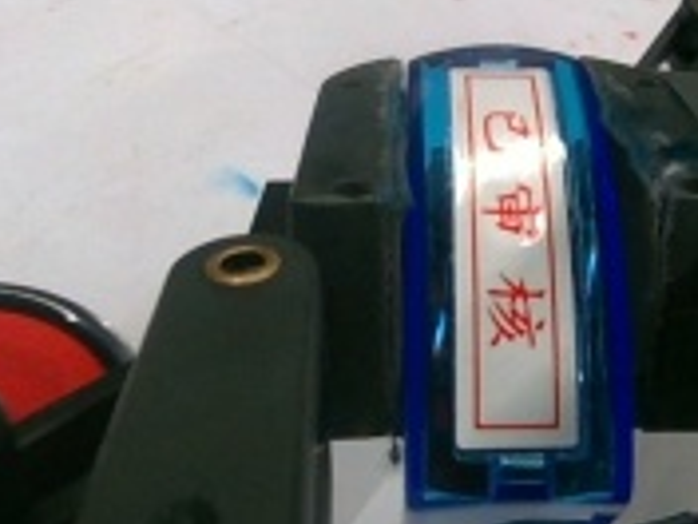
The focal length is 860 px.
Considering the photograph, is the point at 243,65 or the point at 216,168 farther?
the point at 243,65

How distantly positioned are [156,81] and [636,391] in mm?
193

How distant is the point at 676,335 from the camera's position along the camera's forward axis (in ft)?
0.27

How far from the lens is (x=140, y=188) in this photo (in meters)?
0.23

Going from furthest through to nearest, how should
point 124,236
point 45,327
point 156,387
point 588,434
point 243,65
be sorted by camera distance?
1. point 243,65
2. point 124,236
3. point 45,327
4. point 588,434
5. point 156,387

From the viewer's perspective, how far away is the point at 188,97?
24.8 centimetres

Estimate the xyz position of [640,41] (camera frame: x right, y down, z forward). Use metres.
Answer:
(0.116, -0.088, 0.327)

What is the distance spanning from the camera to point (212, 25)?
269 mm

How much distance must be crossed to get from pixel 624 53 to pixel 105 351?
0.753 ft

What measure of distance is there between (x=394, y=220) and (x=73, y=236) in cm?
14.6

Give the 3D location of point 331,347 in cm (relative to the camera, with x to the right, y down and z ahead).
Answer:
(-0.1, 0.8, 8.7)

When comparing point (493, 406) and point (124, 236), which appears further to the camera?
point (124, 236)

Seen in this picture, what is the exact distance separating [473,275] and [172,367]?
1.38 inches

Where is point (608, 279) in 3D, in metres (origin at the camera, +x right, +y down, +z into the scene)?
(0.027, 0.002, 0.088)

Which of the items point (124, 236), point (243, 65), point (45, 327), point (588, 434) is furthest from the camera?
point (243, 65)

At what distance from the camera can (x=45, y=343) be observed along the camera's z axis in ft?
0.59

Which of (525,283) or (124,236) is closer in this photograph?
(525,283)

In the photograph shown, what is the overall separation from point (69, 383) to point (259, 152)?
0.295ft

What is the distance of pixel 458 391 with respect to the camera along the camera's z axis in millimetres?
88

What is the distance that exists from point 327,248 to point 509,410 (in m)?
0.03

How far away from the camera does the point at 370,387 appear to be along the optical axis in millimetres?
87

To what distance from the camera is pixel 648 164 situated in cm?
8.4

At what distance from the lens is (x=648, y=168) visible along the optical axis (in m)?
0.08
